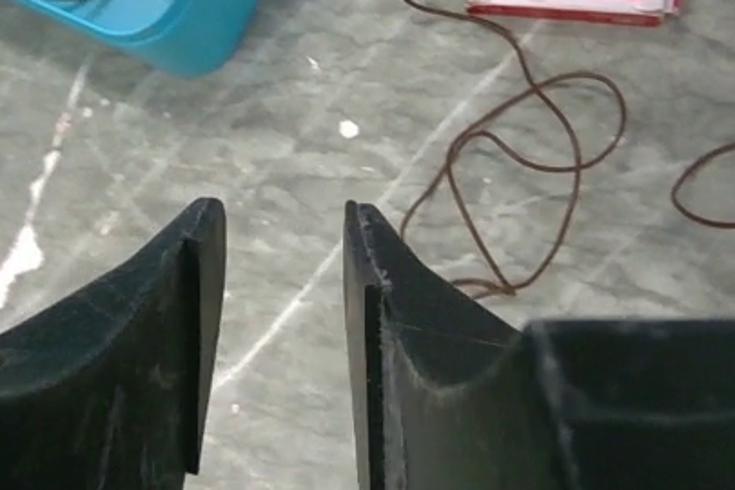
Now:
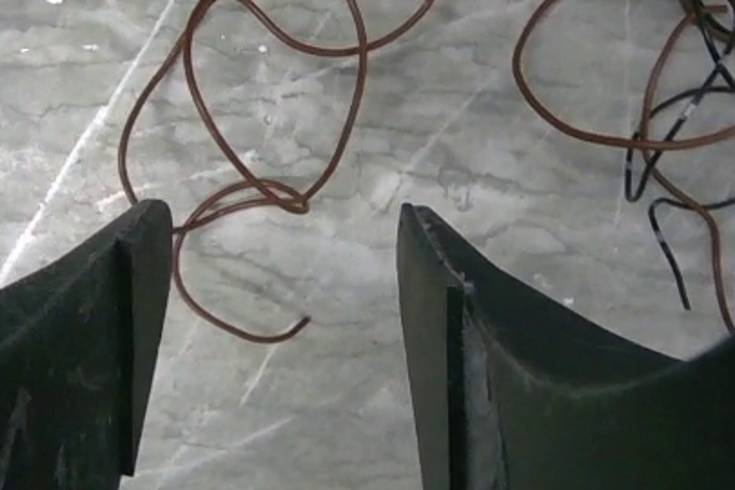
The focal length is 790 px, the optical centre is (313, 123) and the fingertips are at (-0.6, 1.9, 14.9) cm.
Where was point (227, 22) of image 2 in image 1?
[465, 160]
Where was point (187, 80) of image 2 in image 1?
[446, 193]
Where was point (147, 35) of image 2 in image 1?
[407, 164]
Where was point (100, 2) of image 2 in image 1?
[379, 139]
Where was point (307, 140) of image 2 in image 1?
[514, 250]
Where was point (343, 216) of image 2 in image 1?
[536, 313]
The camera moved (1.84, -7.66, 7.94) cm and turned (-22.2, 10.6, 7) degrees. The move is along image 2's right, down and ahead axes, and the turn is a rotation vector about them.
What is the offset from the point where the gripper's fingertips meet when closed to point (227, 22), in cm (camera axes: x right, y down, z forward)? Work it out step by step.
In image 1: (465, 160)
Lens distortion: small
Corrected for the turn = (465, 160) rotated by (22.2, -10.6, -7) degrees = (304, -166)
Shift in y = -166 - 22 = -188 px
Pixels from centre = -166 - 123 = -289 px
Depth = (focal length * move down - pixels from centre * move ahead) / shift = (790 * (-7.66) - (-289) * 7.94) / (-188) = (-6051.4 - (-2294.66)) / (-188) = -3756.74 / (-188) = 20.0 cm
Right of the camera = (x - centre x) * depth / focal length = (227 - 313) * 20.0 / 790 = -2.2 cm
Down from the camera = (y - centre y) * depth / focal length = (22 - 123) * 20.0 / 790 = -2.6 cm
Offset = (right, down, depth) - fingertips = (-2.2, -2.6, 20.0) - (-0.6, 1.9, 14.9) = (-1.6, -4.5, 5.1) cm
If I closed now, would that point be between the fingertips? no
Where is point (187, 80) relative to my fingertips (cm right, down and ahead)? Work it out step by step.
In image 1: (446, 193)
Lens distortion: small
Corrected for the turn = (446, 193) rotated by (22.2, -10.6, -7) degrees = (288, -128)
Shift in y = -128 - 80 = -208 px
Pixels from centre = -128 - 123 = -251 px
Depth = (focal length * move down - pixels from centre * move ahead) / shift = (790 * (-7.66) - (-251) * 7.94) / (-208) = (-6051.4 - (-1992.94)) / (-208) = -4058.46 / (-208) = 19.5 cm
Right of the camera = (x - centre x) * depth / focal length = (187 - 313) * 19.5 / 790 = -3.1 cm
Down from the camera = (y - centre y) * depth / focal length = (80 - 123) * 19.5 / 790 = -1.1 cm
Offset = (right, down, depth) - fingertips = (-3.1, -1.1, 19.5) - (-0.6, 1.9, 14.9) = (-2.5, -3.0, 4.6) cm
If I closed now, would that point be between the fingertips? no
